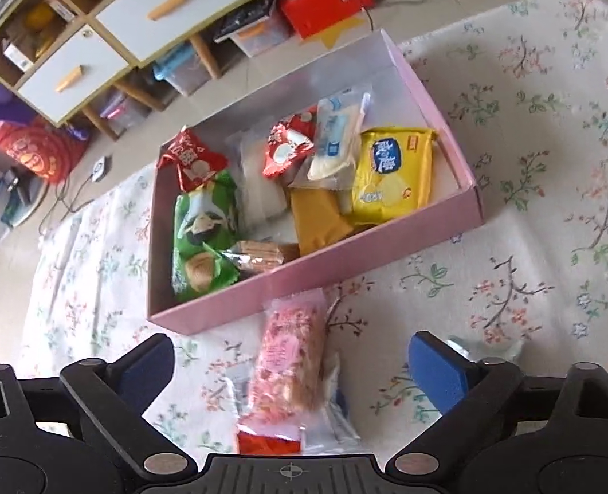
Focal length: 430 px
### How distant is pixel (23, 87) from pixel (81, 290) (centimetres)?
About 97.4 centimetres.

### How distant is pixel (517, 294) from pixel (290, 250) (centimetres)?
About 14.6 centimetres.

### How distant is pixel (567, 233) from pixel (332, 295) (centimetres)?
About 16.1 centimetres.

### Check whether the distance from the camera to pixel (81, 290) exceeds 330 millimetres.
Yes.

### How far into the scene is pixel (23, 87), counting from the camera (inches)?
About 40.1 inches.

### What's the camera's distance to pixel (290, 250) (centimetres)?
About 27.8 centimetres.

